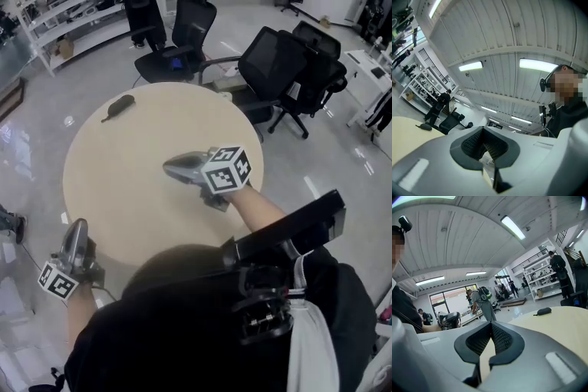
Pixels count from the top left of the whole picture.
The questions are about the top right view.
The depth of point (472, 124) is 209.7 inches.
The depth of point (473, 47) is 57.6 inches.
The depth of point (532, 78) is 61.2 inches.
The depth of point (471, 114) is 238.7 inches.
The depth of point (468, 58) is 66.0 inches.
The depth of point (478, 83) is 116.7 inches.
